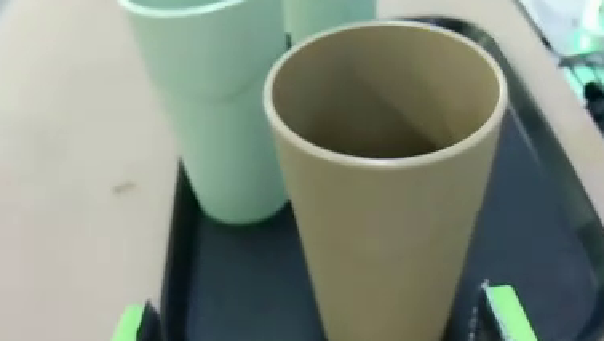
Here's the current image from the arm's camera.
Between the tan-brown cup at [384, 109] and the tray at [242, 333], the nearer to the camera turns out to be the tan-brown cup.
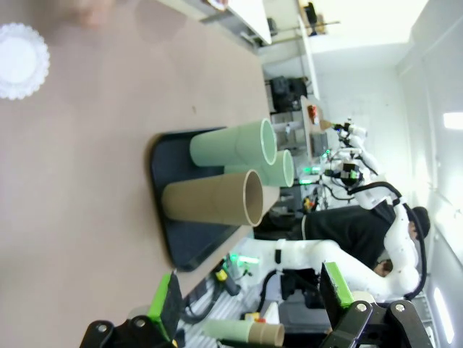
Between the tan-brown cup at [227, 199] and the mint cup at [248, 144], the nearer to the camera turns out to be the tan-brown cup.
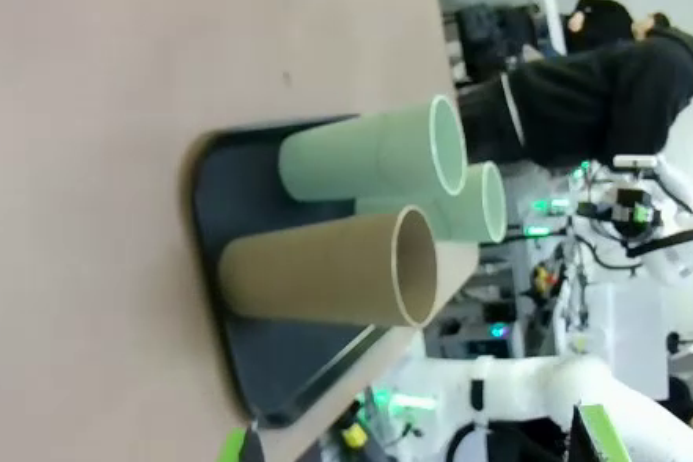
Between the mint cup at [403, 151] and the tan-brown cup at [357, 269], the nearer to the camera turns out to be the tan-brown cup.
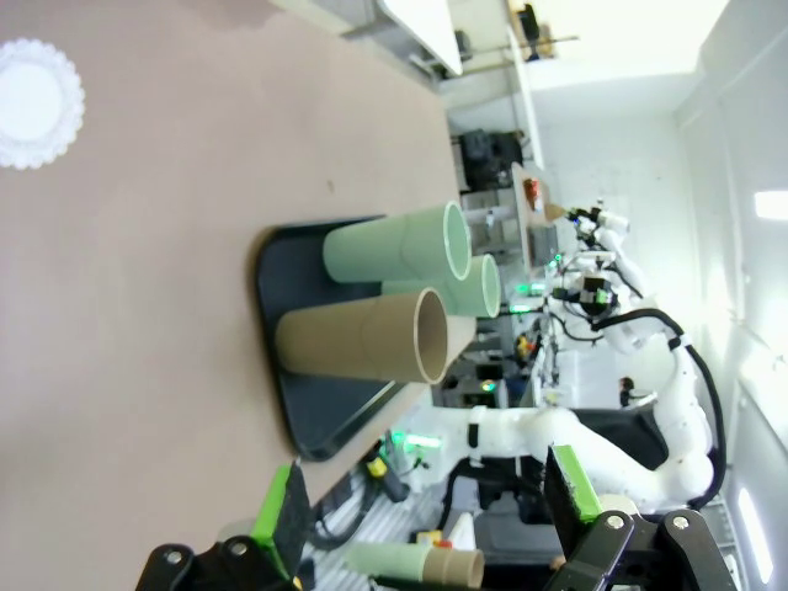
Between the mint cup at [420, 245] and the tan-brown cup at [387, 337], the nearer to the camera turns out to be the tan-brown cup.
